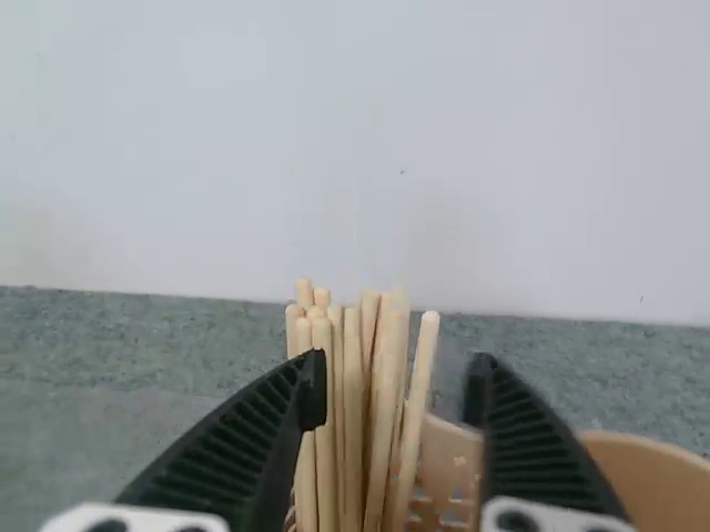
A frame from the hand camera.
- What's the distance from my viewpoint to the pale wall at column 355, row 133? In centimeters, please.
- Around 33.9 cm.
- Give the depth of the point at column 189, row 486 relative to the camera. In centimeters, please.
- Around 8.1 cm.
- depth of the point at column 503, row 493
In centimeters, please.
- Its depth is about 8.0 cm.
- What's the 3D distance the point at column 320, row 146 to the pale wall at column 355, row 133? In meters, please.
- ~0.026 m
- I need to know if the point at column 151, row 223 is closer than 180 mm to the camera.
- No.
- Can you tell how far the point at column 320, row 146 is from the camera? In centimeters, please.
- Roughly 34.5 cm.
